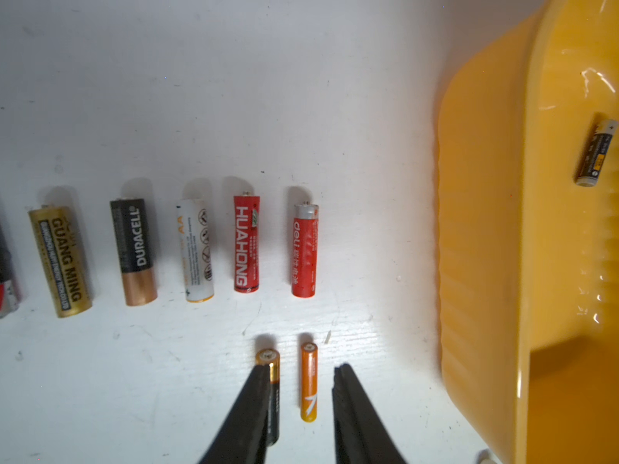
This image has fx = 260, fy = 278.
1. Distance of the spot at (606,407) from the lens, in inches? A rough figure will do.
7 inches
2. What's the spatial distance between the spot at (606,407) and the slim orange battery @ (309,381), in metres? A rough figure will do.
0.20 metres
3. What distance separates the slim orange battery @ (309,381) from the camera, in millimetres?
153 millimetres
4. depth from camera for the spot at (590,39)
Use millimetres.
163 millimetres
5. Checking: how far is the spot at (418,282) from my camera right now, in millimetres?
170 millimetres
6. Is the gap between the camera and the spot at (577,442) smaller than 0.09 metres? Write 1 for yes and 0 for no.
0
